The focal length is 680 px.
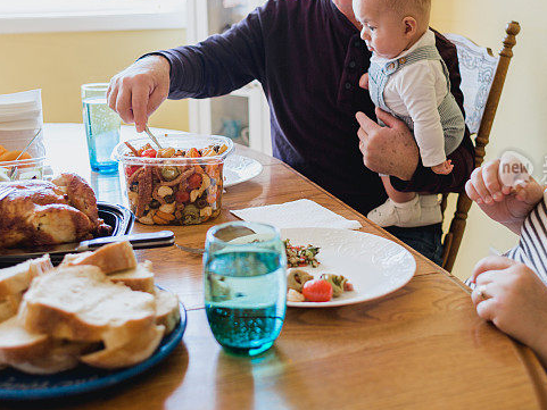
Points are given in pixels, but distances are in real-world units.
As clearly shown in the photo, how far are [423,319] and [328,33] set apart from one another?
3.77ft

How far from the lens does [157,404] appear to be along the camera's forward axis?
2.46ft

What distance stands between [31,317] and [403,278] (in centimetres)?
54

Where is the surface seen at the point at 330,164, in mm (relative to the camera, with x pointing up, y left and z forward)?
(115, -160, 1888)

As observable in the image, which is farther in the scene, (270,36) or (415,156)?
(270,36)

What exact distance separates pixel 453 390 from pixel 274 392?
0.20 m

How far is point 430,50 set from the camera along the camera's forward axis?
66.1 inches

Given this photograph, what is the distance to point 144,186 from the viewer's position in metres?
1.28

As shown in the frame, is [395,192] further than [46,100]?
No

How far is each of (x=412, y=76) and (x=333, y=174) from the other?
39cm

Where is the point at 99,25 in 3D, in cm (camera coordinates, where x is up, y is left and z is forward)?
(96, 93, 359)

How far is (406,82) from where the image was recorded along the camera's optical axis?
162cm

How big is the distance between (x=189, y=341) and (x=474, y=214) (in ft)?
6.65

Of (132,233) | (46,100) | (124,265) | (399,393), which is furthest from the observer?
(46,100)

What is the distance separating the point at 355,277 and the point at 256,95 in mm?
2381

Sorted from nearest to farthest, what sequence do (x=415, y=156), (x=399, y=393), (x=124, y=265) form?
1. (x=399, y=393)
2. (x=124, y=265)
3. (x=415, y=156)

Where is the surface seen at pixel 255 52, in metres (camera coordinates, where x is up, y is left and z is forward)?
(0.45, 0.05, 1.98)

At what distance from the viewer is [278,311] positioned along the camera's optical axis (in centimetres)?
84

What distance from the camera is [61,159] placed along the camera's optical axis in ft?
5.84

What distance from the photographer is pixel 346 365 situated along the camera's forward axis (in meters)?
0.83

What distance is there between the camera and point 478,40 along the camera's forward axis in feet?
8.28

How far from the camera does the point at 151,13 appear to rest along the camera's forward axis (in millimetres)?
3727

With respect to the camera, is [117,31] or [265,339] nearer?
[265,339]
